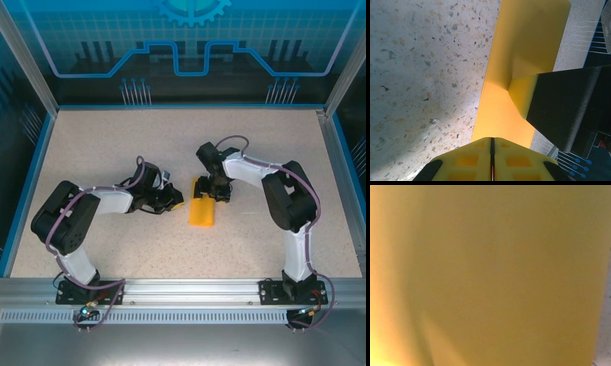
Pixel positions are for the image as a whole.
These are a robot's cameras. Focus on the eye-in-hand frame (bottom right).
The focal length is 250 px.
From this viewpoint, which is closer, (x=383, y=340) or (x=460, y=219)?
(x=460, y=219)

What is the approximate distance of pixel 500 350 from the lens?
82 mm

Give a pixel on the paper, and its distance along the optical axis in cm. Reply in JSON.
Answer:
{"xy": [503, 265], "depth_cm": 7.1}

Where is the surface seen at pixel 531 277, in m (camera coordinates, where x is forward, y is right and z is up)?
(0.070, 0.011, -0.001)

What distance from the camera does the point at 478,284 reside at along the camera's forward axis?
2.98 inches

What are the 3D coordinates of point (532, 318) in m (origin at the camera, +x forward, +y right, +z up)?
(0.075, 0.012, -0.013)

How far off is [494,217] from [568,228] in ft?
0.06

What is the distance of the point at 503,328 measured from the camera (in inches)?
3.09

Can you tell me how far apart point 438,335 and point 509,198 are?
51mm

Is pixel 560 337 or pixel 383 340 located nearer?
pixel 560 337

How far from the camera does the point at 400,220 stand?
76 millimetres

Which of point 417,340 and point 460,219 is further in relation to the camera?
point 417,340

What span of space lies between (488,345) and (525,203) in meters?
0.05

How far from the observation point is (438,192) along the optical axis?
7.0 cm

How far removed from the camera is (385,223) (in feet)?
0.26

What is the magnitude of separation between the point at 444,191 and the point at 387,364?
0.07 m

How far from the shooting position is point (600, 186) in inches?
2.26

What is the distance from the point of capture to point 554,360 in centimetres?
7.8
